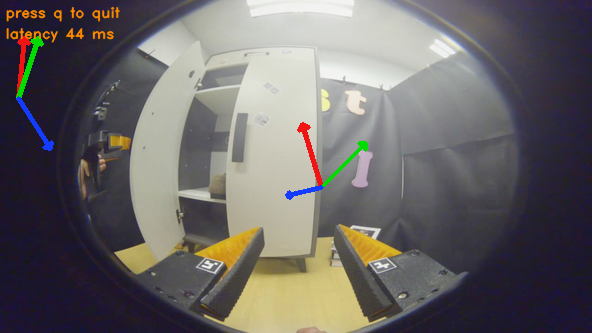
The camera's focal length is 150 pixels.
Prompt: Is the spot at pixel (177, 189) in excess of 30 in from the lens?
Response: No.

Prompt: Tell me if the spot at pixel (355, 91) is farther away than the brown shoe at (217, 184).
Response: Yes.

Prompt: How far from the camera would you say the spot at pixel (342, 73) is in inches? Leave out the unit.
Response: 41.3

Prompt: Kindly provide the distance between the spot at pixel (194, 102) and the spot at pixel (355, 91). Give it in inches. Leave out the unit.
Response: 44.5

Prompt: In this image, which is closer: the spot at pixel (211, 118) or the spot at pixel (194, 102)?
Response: spot at pixel (194, 102)

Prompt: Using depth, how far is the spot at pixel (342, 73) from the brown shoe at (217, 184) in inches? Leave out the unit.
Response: 55.9

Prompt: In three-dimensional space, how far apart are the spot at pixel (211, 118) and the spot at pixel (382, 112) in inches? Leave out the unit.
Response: 46.7

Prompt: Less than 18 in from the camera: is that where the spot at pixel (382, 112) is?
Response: No.

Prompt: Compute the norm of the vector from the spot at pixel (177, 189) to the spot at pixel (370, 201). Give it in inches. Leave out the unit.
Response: 42.7

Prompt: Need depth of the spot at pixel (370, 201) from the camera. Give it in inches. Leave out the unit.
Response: 36.1

